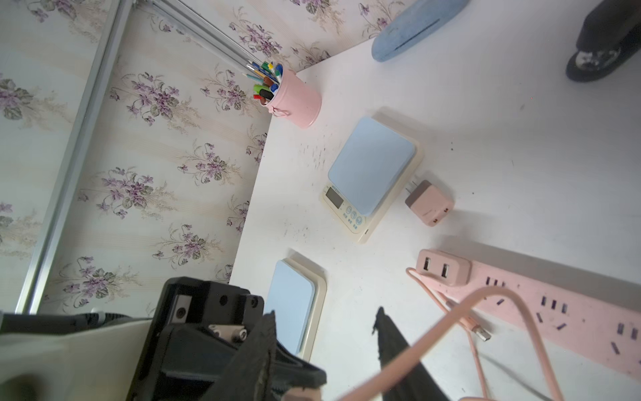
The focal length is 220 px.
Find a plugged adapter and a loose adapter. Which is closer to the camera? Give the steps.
Plugged adapter: pixel (444, 272), depth ~ 22.2 cm
Loose adapter: pixel (429, 205), depth ~ 29.1 cm
Depths: 22.2 < 29.1
Closer: plugged adapter
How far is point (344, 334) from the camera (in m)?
0.368
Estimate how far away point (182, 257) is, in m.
0.656
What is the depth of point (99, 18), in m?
0.489
